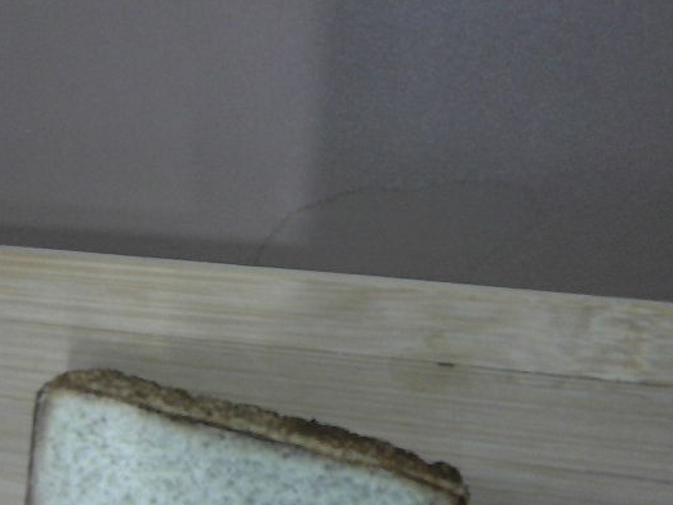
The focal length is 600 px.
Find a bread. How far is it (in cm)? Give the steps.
Position in the image: (166, 491)
Endpoints: (30, 481), (460, 481)
Size in the image = 460 - 30 = 430 px
Actual size: about 11.2 cm
Depth = focal length * actual size / size in the image = 600 * 11.2 / 430 = 15.6 cm
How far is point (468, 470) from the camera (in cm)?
15.4
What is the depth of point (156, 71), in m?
0.178
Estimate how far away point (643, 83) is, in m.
0.155
